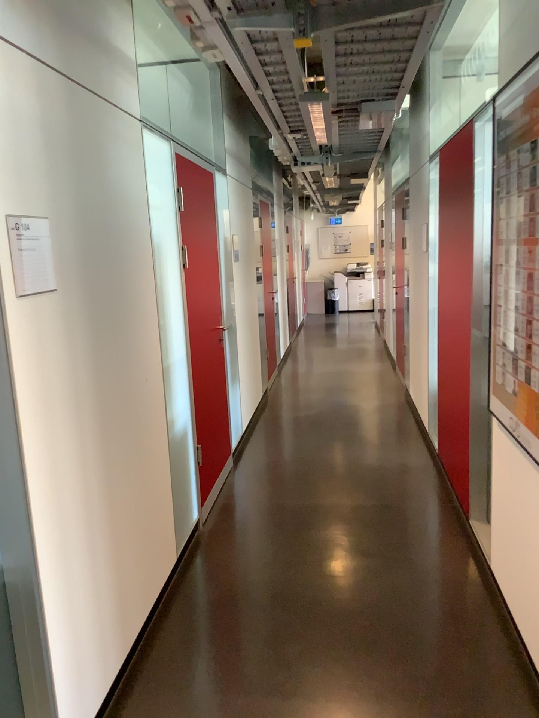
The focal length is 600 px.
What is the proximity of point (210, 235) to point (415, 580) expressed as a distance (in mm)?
2383

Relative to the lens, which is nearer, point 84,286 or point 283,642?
point 84,286

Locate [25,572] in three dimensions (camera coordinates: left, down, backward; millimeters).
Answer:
(676, 615, -1659)

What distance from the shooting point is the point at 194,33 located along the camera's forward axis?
213 cm

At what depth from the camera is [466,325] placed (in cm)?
327

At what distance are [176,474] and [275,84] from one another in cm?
193

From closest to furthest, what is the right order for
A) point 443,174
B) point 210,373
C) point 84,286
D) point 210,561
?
1. point 84,286
2. point 210,561
3. point 443,174
4. point 210,373

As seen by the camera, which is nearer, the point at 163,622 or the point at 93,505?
the point at 93,505

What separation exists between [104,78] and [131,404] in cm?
125

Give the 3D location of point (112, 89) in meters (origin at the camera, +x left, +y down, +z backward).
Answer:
(0.60, -1.01, -2.30)

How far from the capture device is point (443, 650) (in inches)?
91.7

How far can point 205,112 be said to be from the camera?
4520mm

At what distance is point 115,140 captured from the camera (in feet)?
7.62

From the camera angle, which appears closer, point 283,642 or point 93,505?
point 93,505

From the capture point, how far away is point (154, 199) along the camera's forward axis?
9.11ft

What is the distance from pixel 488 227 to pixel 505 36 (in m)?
0.66

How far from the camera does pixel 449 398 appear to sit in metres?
3.65

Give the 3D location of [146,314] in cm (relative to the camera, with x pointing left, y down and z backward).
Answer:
(54, -16, -263)

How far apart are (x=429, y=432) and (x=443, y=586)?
1.82 meters

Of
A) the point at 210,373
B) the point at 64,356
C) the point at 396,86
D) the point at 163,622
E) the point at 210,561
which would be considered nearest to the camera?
the point at 64,356

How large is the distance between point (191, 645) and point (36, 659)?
2.84ft

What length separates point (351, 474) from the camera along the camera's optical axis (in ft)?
13.6

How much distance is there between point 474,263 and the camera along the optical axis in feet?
8.15
